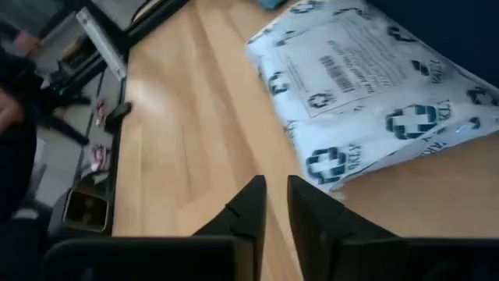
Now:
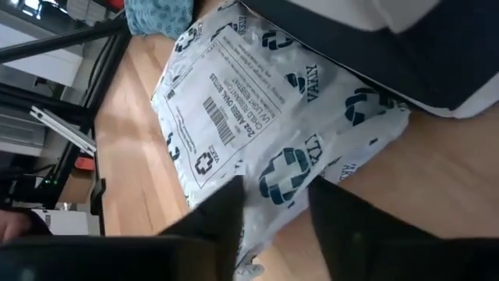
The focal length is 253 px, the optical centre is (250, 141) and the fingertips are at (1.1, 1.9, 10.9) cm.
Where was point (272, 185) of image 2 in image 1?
[398, 125]
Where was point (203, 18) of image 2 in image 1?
out of view
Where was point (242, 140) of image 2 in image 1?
[361, 93]
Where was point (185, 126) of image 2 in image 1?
[296, 71]
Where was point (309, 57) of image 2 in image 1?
[433, 55]
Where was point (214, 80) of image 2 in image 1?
[333, 45]
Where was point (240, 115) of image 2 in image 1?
[361, 76]
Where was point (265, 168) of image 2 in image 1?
[391, 113]
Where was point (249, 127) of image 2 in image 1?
[369, 86]
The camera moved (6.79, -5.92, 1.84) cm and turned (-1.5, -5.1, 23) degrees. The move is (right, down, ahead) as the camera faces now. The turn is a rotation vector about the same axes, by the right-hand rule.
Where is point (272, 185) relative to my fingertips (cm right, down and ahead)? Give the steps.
Match in image 1: (398, 125)
Lens distortion: small
With the camera's turn undone = (398, 125) rotated by (1.5, 5.1, -23) degrees = (409, 53)
Shift in x = 409 - 272 = 137 px
Pixels from centre = 409 - 250 = 159 px
Depth = (focal length * move right - pixels from centre * move ahead) / shift = (253 * 6.79 - 159 * 1.84) / 137 = (1717.87 - 292.56) / 137 = 1425.31 / 137 = 10.4 cm
Right of the camera = (x - centre x) * depth / focal length = (272 - 250) * 10.4 / 253 = 0.9 cm
Down from the camera = (y - centre y) * depth / focal length = (185 - 141) * 10.4 / 253 = 1.8 cm
Offset = (right, down, depth) - fingertips = (0.9, 1.8, 10.4) - (1.1, 1.9, 10.9) = (-0.2, -0.1, -0.5) cm
Between the fingers? yes
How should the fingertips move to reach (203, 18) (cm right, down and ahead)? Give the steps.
Match in image 1: out of view, so can't triangulate
Estimated depth ~ 20.4 cm
Right of the camera = (x - centre x) * depth / focal length = (203 - 250) * 20.4 / 253 = -3.8 cm
Down from the camera = (y - centre y) * depth / focal length = (18 - 141) * 20.4 / 253 = -9.9 cm
Offset = (right, down, depth) - fingertips = (-3.8, -9.9, 20.4) - (1.1, 1.9, 10.9) = (-4.9, -11.8, 9.5) cm
Between the fingers? no
